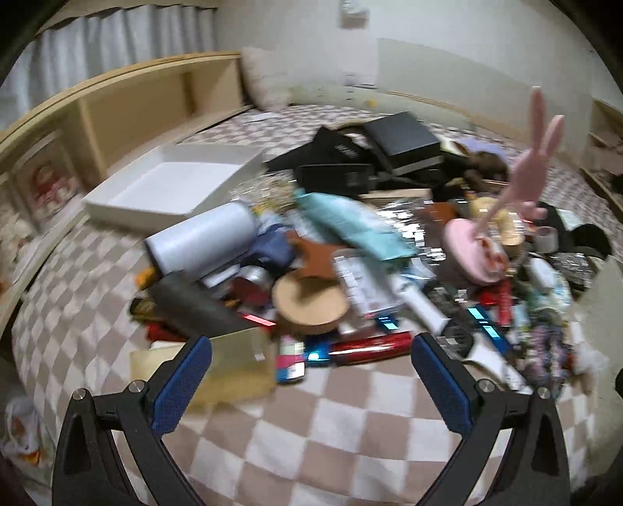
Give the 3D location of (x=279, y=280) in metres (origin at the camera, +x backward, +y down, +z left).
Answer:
(-0.222, 0.012, 0.027)

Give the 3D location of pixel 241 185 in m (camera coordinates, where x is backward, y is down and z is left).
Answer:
(-0.342, -0.125, 0.103)

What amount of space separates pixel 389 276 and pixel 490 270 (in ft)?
0.437

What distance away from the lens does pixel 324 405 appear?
166mm

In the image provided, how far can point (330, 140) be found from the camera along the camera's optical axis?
0.386 m

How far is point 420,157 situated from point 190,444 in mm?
436

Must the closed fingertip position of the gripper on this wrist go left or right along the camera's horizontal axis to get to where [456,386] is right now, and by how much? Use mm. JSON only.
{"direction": "right", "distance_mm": 53}

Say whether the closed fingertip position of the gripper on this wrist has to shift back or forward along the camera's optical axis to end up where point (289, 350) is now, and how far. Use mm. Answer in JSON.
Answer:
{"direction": "forward", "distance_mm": 62}

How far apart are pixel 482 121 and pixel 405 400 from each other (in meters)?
1.353

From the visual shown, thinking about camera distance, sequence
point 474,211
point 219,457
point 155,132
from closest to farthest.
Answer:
point 219,457, point 474,211, point 155,132

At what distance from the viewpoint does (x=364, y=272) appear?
0.235 m

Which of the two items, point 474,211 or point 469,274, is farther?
point 474,211

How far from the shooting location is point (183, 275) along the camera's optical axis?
18.3 cm

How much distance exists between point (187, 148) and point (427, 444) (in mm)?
669

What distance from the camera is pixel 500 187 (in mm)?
310

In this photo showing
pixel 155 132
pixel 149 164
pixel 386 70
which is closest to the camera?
pixel 149 164

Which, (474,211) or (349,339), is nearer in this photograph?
(349,339)

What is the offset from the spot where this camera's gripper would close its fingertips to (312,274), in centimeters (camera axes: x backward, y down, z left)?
(-6.2, -2.8, -0.3)

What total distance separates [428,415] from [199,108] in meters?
1.269

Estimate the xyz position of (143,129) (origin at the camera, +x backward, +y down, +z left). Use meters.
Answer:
(-0.632, -0.525, 0.631)

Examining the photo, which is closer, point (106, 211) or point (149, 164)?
point (106, 211)

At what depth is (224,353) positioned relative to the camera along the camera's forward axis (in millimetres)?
157

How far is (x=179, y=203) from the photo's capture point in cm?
36.6

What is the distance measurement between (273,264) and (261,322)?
0.179 ft

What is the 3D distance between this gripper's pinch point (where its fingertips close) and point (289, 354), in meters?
0.073

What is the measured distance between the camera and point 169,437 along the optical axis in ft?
0.432

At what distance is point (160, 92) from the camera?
0.631 m
